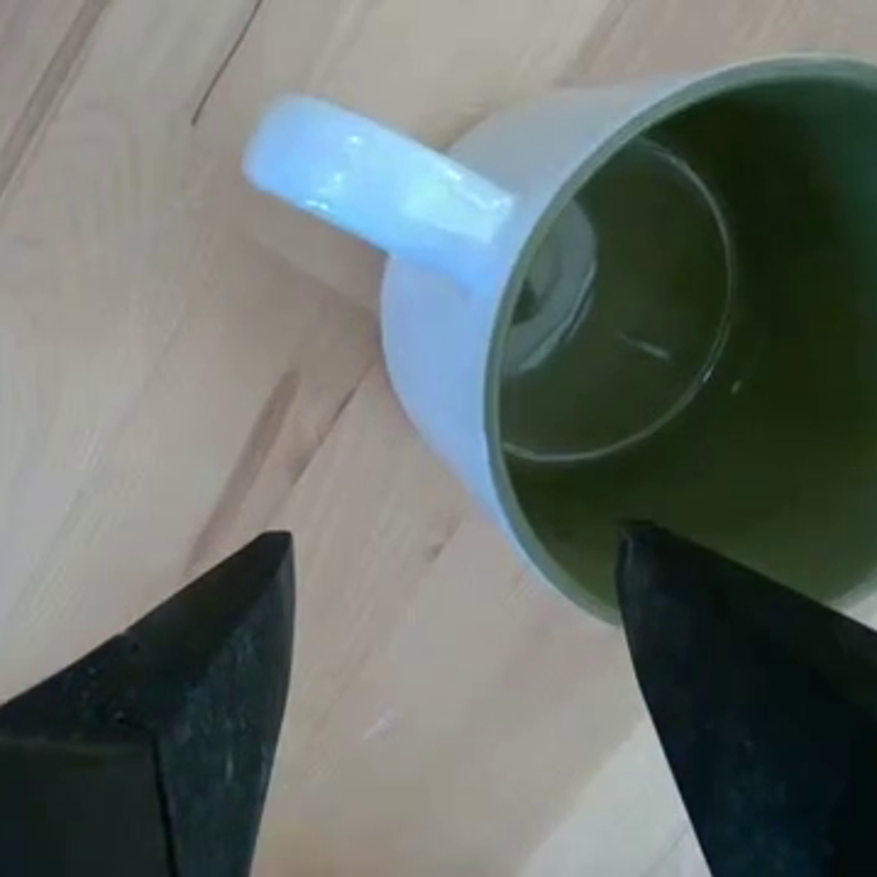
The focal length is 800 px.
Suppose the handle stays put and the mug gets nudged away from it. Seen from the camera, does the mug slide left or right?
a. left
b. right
b.
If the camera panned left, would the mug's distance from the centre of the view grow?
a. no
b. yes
b.
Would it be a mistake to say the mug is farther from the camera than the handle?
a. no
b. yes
a.
